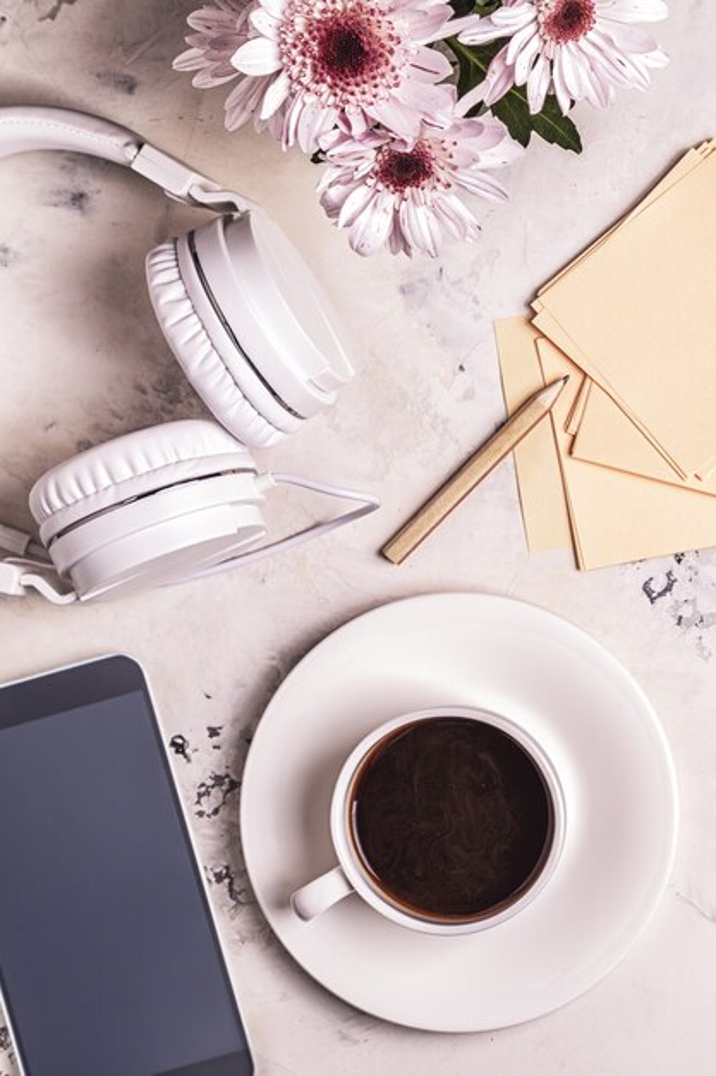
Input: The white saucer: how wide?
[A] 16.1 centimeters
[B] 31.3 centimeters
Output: A
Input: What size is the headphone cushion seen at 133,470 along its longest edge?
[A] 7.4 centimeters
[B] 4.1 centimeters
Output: A
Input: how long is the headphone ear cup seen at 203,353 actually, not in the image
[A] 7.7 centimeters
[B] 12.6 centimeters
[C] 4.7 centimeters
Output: A
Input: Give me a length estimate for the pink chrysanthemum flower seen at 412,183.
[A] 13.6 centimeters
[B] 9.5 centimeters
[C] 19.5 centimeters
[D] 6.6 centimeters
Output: D
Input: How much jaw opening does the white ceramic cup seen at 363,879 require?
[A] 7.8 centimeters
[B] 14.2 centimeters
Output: A
